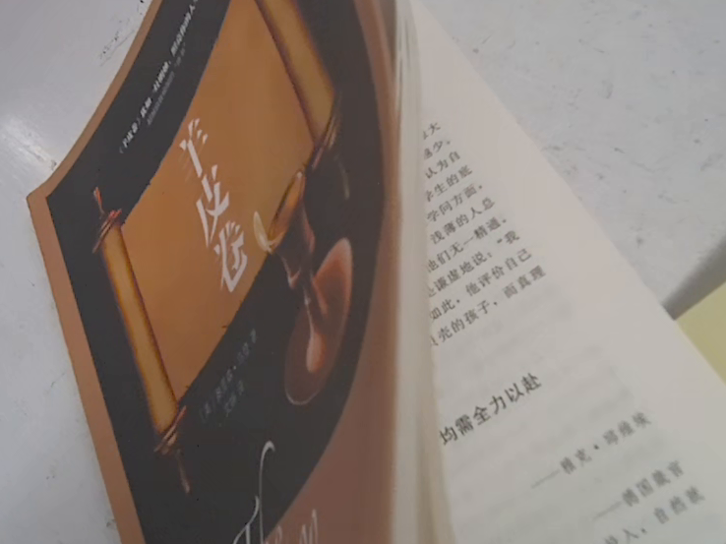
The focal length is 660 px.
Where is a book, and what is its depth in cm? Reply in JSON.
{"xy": [569, 455], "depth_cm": 15.2}
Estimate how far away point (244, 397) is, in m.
0.175
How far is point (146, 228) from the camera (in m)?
0.217
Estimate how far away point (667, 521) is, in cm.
14.1
